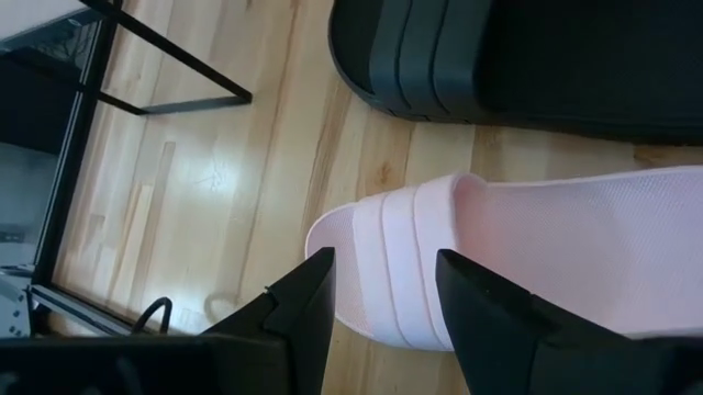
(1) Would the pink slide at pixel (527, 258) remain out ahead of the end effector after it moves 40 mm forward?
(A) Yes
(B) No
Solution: (A)
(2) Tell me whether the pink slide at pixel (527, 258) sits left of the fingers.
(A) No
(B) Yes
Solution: (A)
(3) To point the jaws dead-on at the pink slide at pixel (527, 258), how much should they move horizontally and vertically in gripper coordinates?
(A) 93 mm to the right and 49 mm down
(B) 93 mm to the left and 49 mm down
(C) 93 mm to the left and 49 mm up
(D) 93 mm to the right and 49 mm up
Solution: (A)
